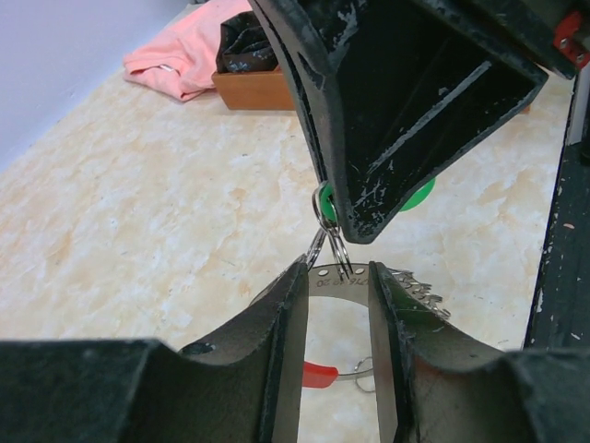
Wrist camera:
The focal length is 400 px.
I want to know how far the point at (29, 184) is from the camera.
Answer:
Looks like 572 mm.
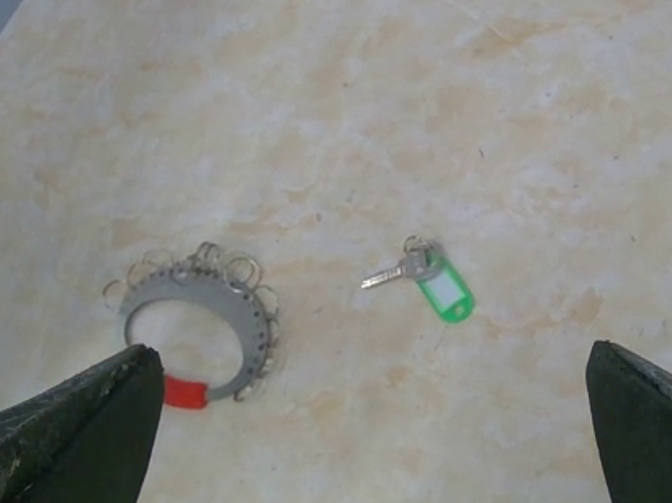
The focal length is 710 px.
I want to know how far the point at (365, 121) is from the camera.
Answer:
Looks like 500 mm.
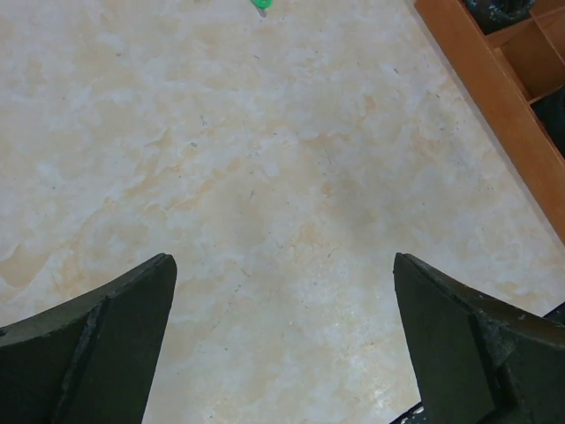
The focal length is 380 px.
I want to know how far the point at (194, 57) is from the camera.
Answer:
Looks like 366 mm.
